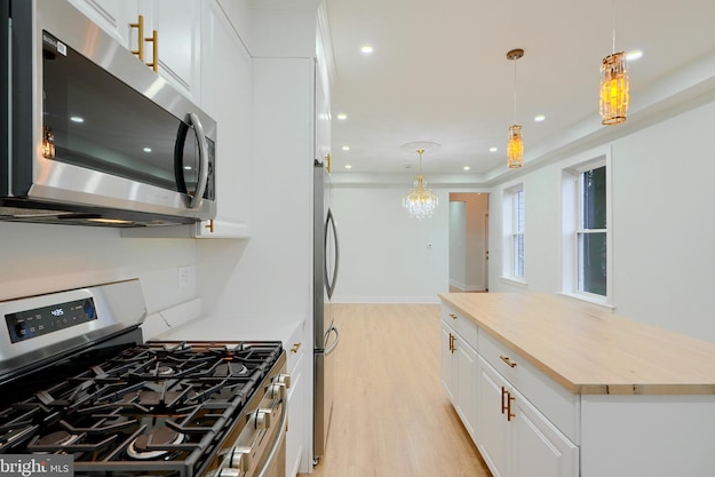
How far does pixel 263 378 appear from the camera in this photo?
110cm

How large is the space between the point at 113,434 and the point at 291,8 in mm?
2116

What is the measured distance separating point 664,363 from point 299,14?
2360 mm

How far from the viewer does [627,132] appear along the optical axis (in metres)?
3.61

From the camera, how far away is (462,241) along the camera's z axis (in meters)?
9.36

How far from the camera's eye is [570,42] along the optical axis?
2.42 m

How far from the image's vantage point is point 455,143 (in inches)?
200

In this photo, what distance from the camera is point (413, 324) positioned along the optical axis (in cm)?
554

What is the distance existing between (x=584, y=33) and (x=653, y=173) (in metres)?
1.77

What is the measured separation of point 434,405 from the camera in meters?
2.83

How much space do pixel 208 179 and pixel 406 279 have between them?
6274mm

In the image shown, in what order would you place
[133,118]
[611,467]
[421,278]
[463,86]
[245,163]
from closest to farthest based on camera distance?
[133,118], [611,467], [245,163], [463,86], [421,278]

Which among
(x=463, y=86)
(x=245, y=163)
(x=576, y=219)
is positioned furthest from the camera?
(x=576, y=219)

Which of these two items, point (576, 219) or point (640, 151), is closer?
point (640, 151)

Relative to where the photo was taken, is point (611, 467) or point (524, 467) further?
point (524, 467)

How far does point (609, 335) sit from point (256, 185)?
195 cm

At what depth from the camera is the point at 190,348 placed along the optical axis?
1323mm

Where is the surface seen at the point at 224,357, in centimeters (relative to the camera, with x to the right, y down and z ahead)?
(-46, 42, 125)

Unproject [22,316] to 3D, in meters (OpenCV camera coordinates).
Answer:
(-0.88, 0.20, 0.94)

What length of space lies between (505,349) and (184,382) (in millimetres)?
1337

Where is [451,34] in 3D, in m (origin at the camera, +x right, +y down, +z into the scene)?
(0.63, -1.36, 2.35)

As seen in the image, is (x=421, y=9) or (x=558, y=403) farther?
(x=421, y=9)

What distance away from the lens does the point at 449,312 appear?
8.72 feet
